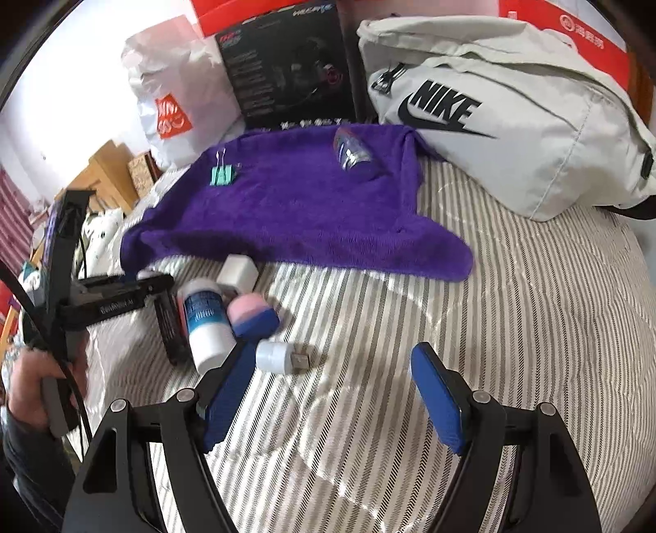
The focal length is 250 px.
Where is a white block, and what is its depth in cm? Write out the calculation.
Position in the image: (238, 273)
Opposite edges: (228, 299), (247, 256)
Span in the image = sqrt((247 - 228)^2 + (299 - 256)^2) = 47 px
True span: about 3.9 cm
Distance from the camera = focal length * true span / span in the image = 250 * 3.9 / 47 = 20.7 cm
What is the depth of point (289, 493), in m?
0.116
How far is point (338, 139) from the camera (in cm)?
26.8
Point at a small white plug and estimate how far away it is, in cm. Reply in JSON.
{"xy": [281, 358], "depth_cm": 15.2}
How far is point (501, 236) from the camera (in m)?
0.198
